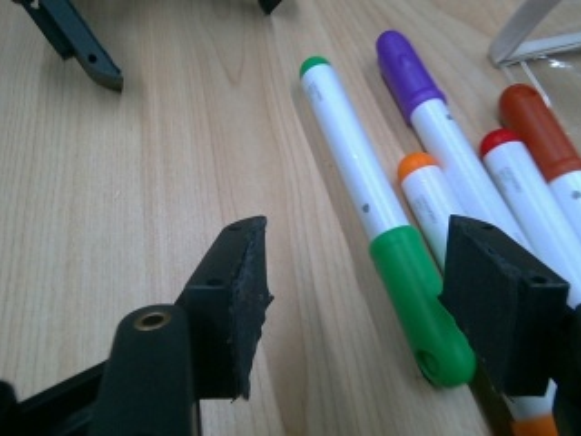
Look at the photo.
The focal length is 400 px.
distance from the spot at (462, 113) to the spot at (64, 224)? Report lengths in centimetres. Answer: around 16.2 centimetres
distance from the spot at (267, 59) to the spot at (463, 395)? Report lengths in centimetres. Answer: around 15.9 centimetres
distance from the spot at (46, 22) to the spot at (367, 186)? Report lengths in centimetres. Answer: around 13.8 centimetres
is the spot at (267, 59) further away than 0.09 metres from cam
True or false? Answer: true
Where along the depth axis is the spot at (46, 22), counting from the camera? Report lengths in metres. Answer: around 0.159 metres
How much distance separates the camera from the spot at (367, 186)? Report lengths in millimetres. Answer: around 132 millimetres
